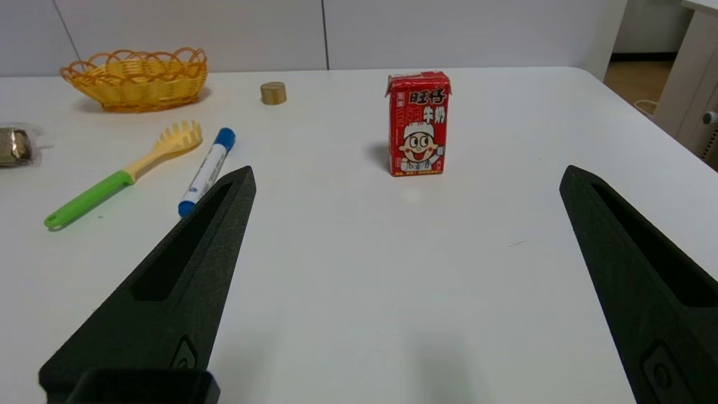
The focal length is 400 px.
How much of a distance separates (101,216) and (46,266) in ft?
0.19

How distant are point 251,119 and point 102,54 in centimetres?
28.7

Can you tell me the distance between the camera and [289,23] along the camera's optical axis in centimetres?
60.2

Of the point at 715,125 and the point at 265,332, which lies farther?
the point at 715,125

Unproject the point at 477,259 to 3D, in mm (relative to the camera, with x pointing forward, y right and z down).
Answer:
(277, 82, 39)

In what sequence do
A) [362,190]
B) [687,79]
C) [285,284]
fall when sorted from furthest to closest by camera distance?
[687,79] > [362,190] > [285,284]

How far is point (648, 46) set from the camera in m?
2.98

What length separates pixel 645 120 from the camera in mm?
443

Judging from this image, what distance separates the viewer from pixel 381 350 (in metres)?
0.22

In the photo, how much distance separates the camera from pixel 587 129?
0.43m

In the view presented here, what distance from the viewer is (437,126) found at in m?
0.34

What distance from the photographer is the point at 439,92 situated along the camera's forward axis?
32.4 centimetres

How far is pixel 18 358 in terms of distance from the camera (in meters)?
0.23

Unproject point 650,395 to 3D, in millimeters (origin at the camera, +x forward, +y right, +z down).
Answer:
(74, 55, 37)

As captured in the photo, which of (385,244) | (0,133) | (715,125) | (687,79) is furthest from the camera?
(687,79)

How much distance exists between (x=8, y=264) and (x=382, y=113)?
1.231 feet

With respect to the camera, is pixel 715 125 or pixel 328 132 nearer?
pixel 328 132

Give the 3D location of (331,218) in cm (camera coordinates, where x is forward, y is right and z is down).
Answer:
(32.3, -2.2, 1.3)

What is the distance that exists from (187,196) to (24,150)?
229 millimetres

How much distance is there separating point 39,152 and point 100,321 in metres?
0.49

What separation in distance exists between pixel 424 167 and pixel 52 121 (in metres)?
0.48

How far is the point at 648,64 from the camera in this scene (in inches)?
109.32

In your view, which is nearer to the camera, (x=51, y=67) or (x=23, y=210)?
(x=23, y=210)
